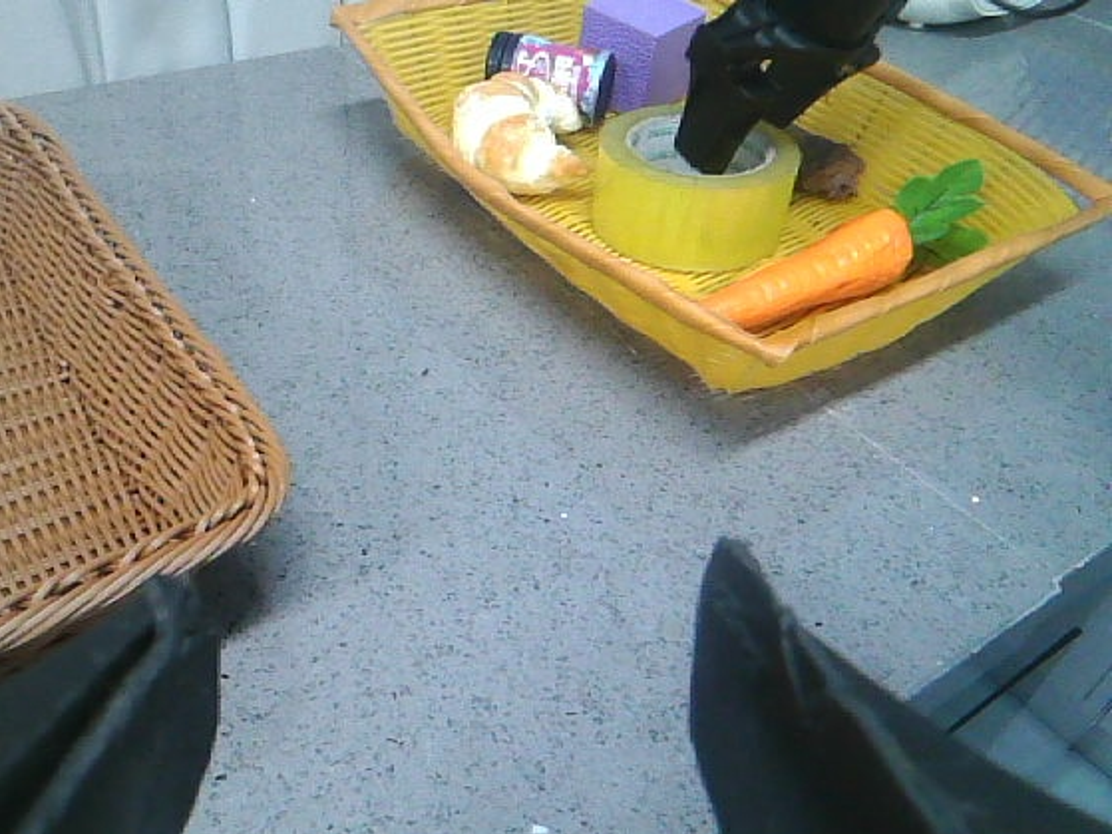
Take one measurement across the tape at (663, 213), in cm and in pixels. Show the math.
Actual size: about 10.5 cm
Edge pixels: (596, 169), (786, 212)
Apparent size = sqrt((786 - 596)^2 + (212 - 169)^2) = 195 px
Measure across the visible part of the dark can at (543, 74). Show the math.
Actual size: about 8.4 cm
Edge pixels: (485, 62), (611, 90)
Apparent size = sqrt((611 - 485)^2 + (90 - 62)^2) = 129 px
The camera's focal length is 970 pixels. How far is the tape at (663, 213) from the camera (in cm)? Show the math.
Depth = focal length * actual size / apparent size = 970 * 10.5 / 195 = 52.2 cm
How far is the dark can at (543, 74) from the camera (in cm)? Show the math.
Depth = focal length * actual size / apparent size = 970 * 8.4 / 129 = 63.2 cm
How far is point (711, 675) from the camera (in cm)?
10.7
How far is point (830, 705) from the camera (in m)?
0.084
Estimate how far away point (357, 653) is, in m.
0.350
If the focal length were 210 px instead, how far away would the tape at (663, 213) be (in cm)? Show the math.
Depth = focal length * actual size / apparent size = 210 * 10.5 / 195 = 11.3 cm
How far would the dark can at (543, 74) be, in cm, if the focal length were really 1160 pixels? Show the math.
Depth = focal length * actual size / apparent size = 1160 * 8.4 / 129 = 75.5 cm
